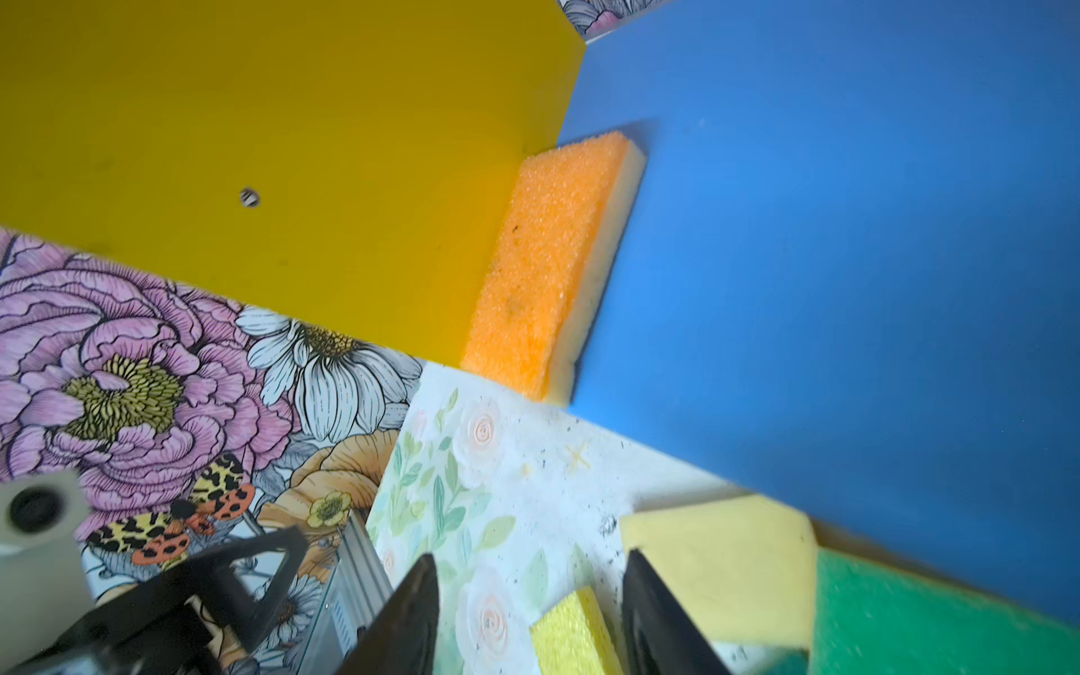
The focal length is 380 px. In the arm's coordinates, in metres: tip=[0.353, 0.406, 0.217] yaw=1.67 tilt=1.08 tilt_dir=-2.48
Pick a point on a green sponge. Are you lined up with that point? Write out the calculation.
Green sponge: at (894, 622)
Going straight down, the gripper lands at: (753, 540)
Gap right in the picture ≈ 0.055 m
Gap up in the picture ≈ -0.029 m
Picture right, in the arm's axes = (cos(yaw), sin(yaw)) = (cos(1.67), sin(1.67)) = (-0.099, 0.995)
Picture up, in the arm's axes = (-sin(yaw), cos(yaw)) = (-0.995, -0.099)
Move = gap right * picture right + gap up * picture up = 0.055 * (-0.099, 0.995) + (-0.029) * (-0.995, -0.099) = (0.023, 0.058) m
Target = tip + move = (0.353, 0.406) + (0.023, 0.058) = (0.376, 0.464) m
Distance to move = sqrt(0.023^2 + 0.058^2) = 0.062 m
Lined up (within 0.02 m)? 0.062 >= 0.02, so no
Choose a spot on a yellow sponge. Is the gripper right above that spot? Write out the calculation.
Yellow sponge: at (571, 640)
Going straight down, the gripper lands at: (753, 540)
Gap right in the picture ≈ -0.129 m
Gap up in the picture ≈ -0.066 m
Picture right, in the arm's axes = (cos(yaw), sin(yaw)) = (cos(1.67), sin(1.67)) = (-0.099, 0.995)
Picture up, in the arm's axes = (-sin(yaw), cos(yaw)) = (-0.995, -0.099)
Move = gap right * picture right + gap up * picture up = -0.129 * (-0.099, 0.995) + (-0.066) * (-0.995, -0.099) = (0.078, -0.122) m
Target = tip + move = (0.353, 0.406) + (0.078, -0.122) = (0.431, 0.284) m
Distance to move = sqrt(0.078^2 + (-0.122)^2) = 0.145 m
Lined up (within 0.02 m)? 0.145 >= 0.02, so no
